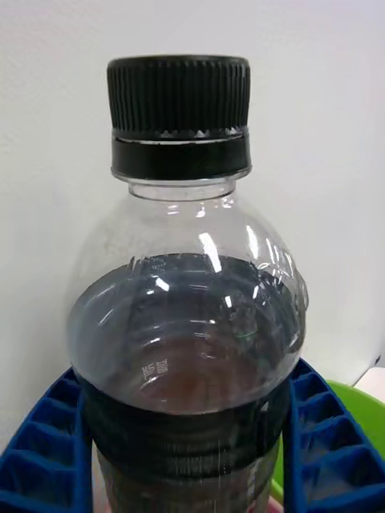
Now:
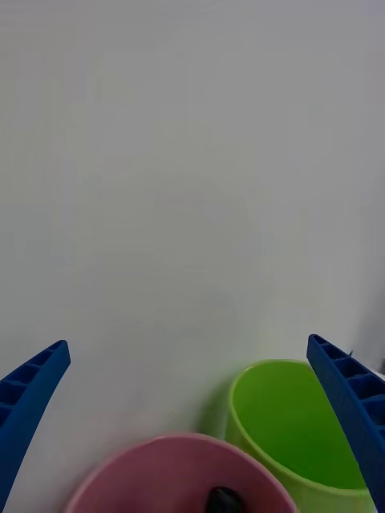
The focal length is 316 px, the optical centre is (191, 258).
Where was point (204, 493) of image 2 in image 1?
out of view
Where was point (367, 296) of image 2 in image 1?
out of view
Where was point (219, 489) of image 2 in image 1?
out of view
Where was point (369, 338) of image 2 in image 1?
out of view
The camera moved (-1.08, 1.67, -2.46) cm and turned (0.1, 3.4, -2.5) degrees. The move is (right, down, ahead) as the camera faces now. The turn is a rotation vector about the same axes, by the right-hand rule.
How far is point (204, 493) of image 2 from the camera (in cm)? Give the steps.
Match in image 1: out of view, so can't triangulate
Depth ~ 27.7 cm
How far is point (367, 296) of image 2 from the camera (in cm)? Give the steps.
Match in image 1: out of view, so can't triangulate
Depth ~ 71.1 cm
